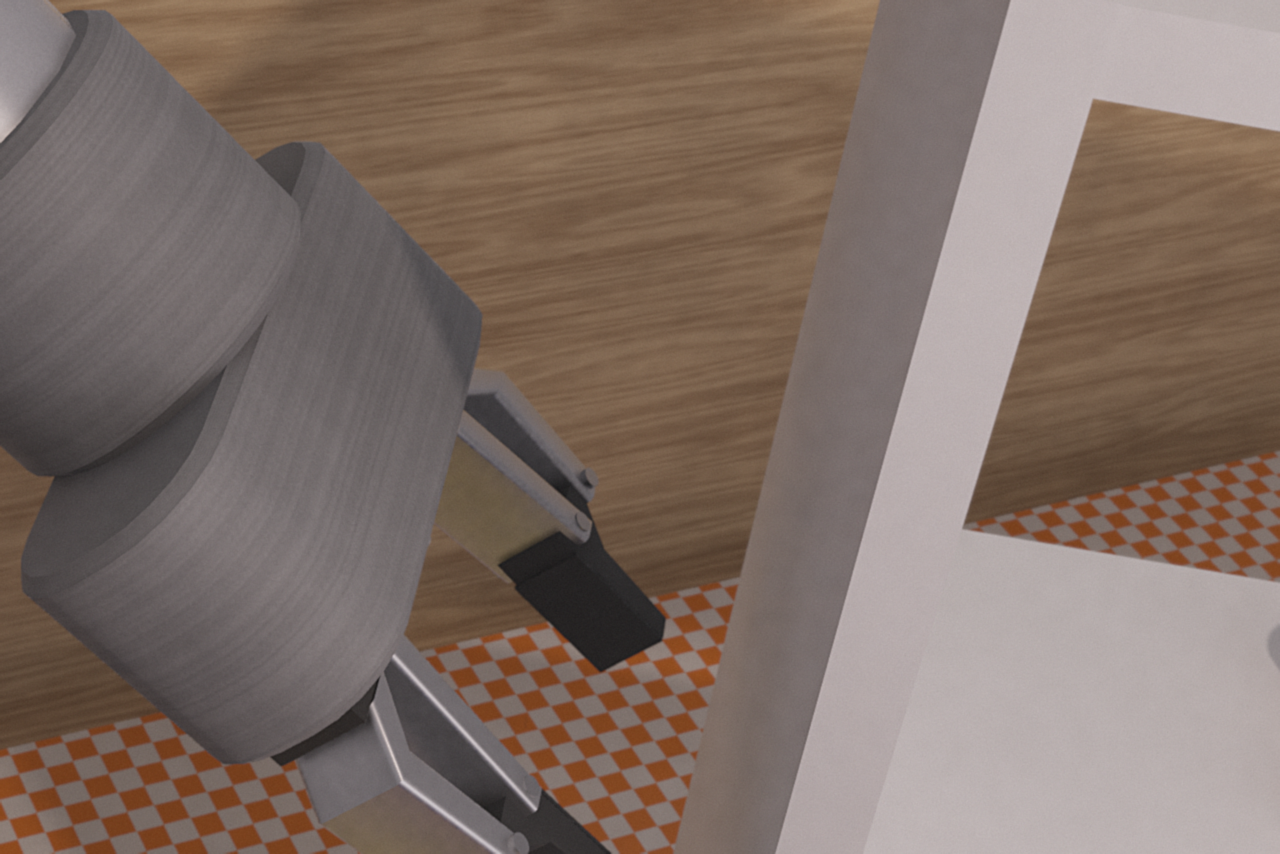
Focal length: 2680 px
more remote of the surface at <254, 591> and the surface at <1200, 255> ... the surface at <1200, 255>
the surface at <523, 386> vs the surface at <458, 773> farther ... the surface at <523, 386>
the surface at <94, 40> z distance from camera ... 47.1 centimeters
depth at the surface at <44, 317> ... 46.3 centimeters
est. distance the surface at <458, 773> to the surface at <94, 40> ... 15.3 centimeters
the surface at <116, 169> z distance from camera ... 46.3 centimeters
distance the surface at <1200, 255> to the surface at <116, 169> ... 64.5 centimeters
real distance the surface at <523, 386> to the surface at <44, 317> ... 44.0 centimeters
